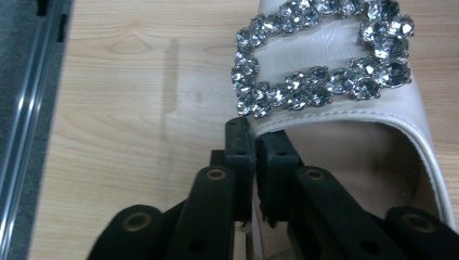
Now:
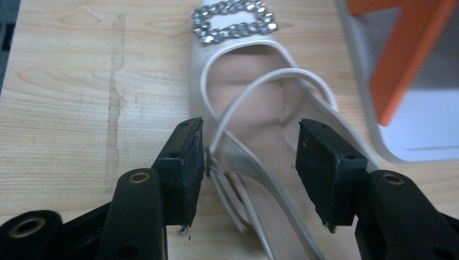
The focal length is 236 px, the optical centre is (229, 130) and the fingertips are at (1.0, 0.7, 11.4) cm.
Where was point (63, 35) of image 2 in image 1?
[110, 67]
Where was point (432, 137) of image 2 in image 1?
out of view
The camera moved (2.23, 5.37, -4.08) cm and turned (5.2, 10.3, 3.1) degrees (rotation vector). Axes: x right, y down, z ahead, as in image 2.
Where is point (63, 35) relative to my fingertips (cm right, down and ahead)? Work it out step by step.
In image 1: (110, 67)
Lens distortion: small
Without the rotation = (110, 67) rotated by (-5.2, -10.3, -3.1) degrees = (51, 92)
Parallax in y = 92 - 35 = 57 px
Pixels from centre = 92 - 130 = -38 px
Depth = (focal length * move down - pixels from centre * move ahead) / parallax = (236 * 5.37 - (-38) * (-4.08)) / 57 = (1267.32 - 155.04) / 57 = 1112.28 / 57 = 19.5 cm
Right of the camera: about -13.9 cm
Down from the camera: about -8.0 cm
Offset = (right, down, depth) - fingertips = (-13.9, -8.0, 19.5) - (1.0, 0.7, 11.4) = (-14.9, -8.7, 8.1) cm
Would closing now pinch that exact spot? no
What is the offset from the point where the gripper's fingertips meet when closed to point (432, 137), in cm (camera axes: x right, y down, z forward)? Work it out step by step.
In image 1: out of view, so can't triangulate
Depth: about 19.3 cm
Right of the camera: about 16.8 cm
Down from the camera: about 0.6 cm
Offset = (right, down, depth) - fingertips = (16.8, 0.6, 19.3) - (1.0, 0.7, 11.4) = (15.8, -0.1, 7.9) cm
Would closing now pinch that exact spot? no
